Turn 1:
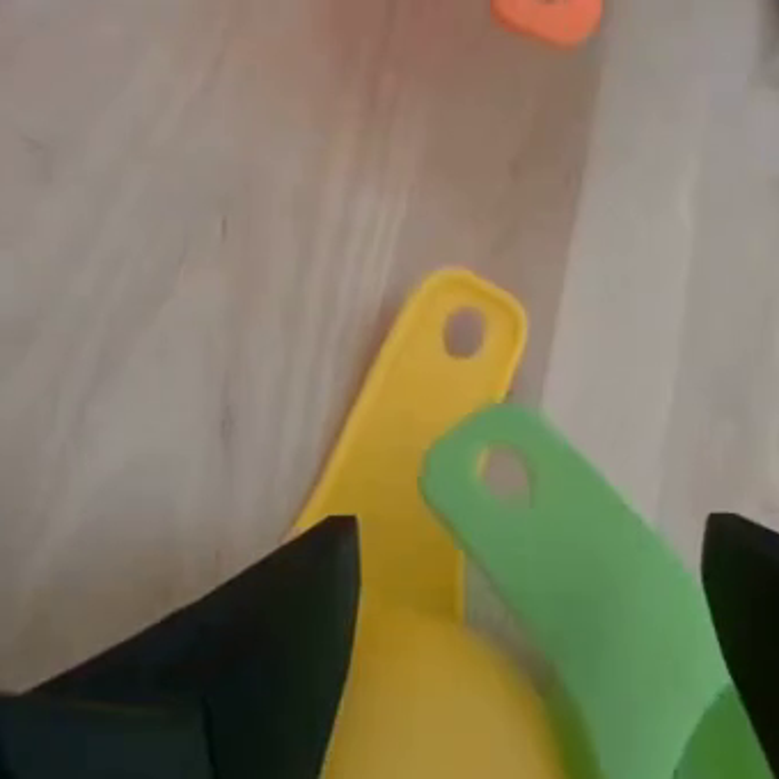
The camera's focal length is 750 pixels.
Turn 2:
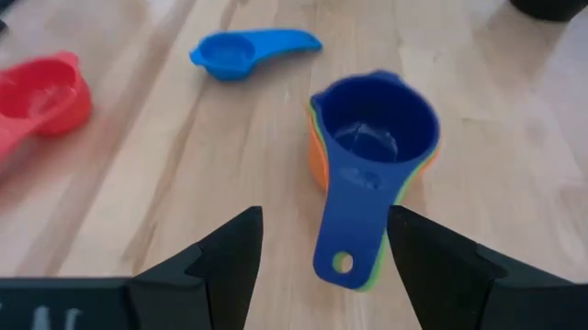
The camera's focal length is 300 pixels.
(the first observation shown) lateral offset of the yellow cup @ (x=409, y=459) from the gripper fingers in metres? 0.020 to the left
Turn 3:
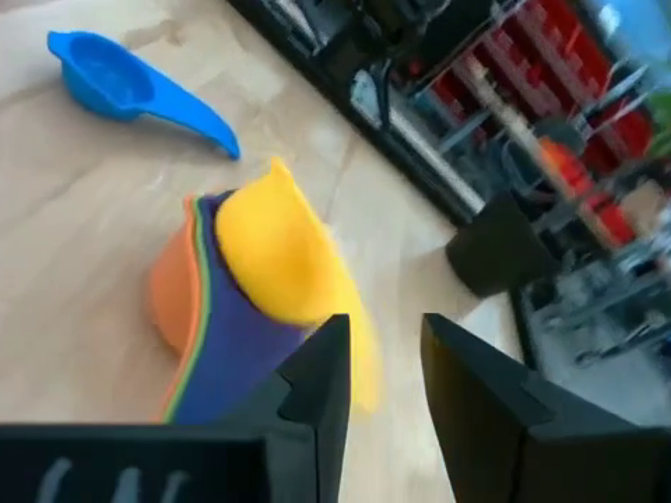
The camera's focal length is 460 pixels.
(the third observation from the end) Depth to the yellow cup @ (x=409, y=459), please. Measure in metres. 0.145
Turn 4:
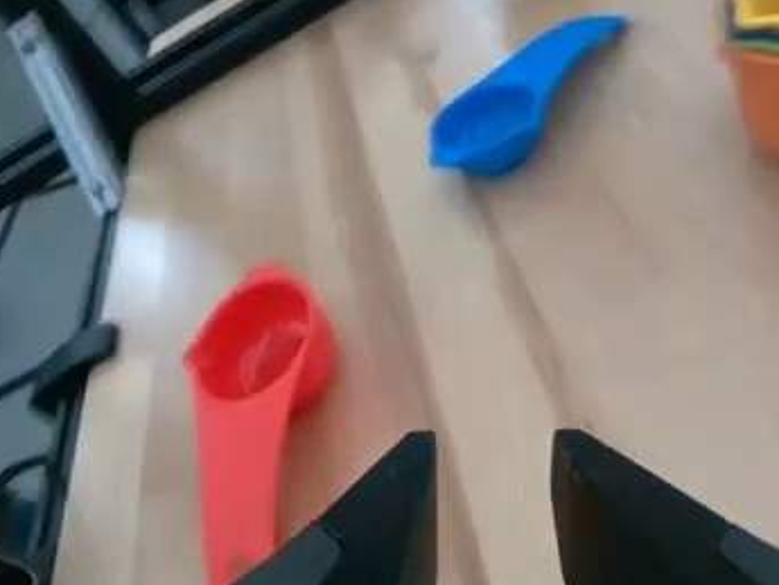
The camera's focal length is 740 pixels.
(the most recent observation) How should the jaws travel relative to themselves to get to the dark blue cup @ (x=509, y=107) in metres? 0.030 to the right, 0.036 up, 0.258 forward
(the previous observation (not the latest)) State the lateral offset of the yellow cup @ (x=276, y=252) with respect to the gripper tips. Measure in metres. 0.034 to the left
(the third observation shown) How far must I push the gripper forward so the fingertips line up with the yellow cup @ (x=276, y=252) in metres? 0.058
